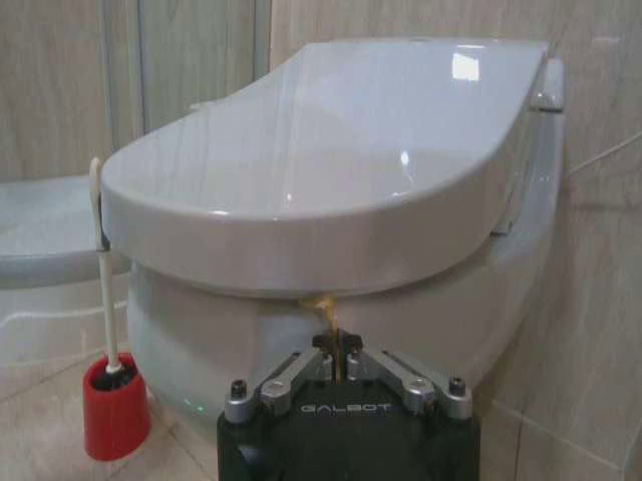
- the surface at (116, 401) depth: 523 millimeters
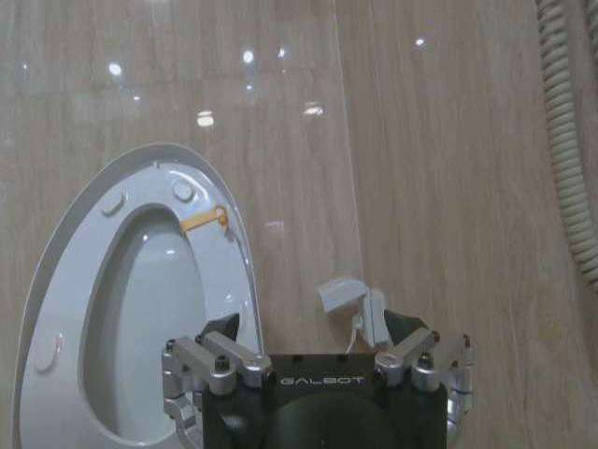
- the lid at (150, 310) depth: 560 millimeters
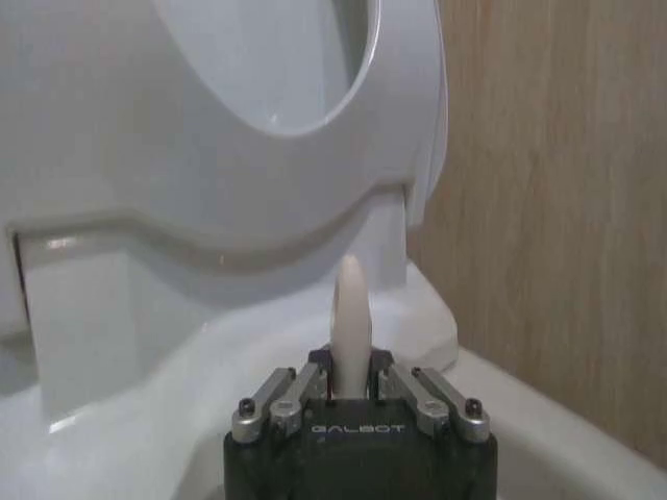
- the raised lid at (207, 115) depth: 222 millimeters
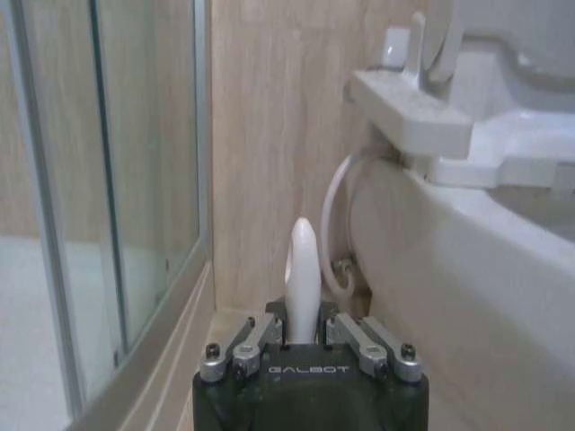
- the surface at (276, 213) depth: 698 millimeters
